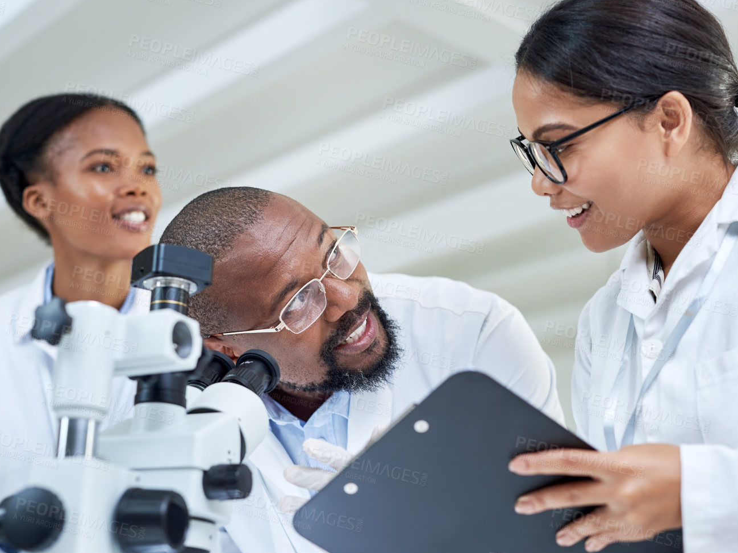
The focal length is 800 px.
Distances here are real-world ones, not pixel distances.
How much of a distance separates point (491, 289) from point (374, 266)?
44.0 inches

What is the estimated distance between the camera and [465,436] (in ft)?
3.16

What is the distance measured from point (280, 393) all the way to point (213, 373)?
100cm

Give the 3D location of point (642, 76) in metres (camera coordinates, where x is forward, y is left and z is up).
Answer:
(1.37, -0.46, 0.34)

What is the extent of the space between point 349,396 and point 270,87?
2246 mm

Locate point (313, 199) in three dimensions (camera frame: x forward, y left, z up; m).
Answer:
(4.84, 0.33, 0.47)

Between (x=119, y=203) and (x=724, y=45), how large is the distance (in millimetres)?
1803

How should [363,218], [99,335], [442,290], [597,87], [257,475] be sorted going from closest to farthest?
[99,335] < [597,87] < [257,475] < [442,290] < [363,218]

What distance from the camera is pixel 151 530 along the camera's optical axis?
793mm

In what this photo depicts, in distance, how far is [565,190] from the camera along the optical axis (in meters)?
1.48

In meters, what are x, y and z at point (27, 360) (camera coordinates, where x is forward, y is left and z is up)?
(2.25, 0.97, -0.24)

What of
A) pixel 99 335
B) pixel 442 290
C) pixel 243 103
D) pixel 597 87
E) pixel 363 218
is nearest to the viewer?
pixel 99 335

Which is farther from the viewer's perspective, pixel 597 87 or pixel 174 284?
pixel 597 87

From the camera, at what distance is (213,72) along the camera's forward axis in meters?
3.67

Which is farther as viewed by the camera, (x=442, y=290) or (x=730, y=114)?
(x=442, y=290)

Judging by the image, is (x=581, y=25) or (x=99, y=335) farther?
(x=581, y=25)

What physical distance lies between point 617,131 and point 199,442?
2.95ft

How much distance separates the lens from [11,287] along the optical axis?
5999 millimetres

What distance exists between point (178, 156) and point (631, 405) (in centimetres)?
353

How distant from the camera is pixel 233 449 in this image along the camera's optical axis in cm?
96

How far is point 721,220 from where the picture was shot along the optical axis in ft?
4.37

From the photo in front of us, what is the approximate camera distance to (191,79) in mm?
3733

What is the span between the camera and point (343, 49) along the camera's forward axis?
3.66 m
